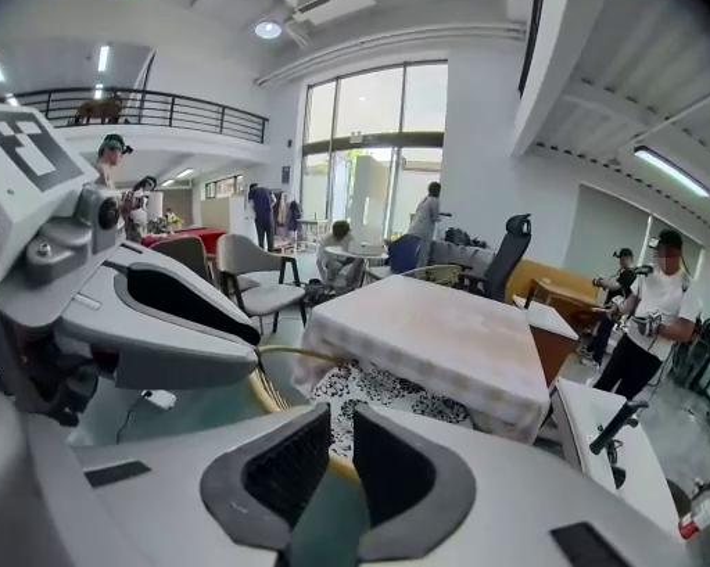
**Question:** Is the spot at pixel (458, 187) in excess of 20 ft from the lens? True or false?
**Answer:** false

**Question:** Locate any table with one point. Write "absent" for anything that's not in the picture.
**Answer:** (434, 336)

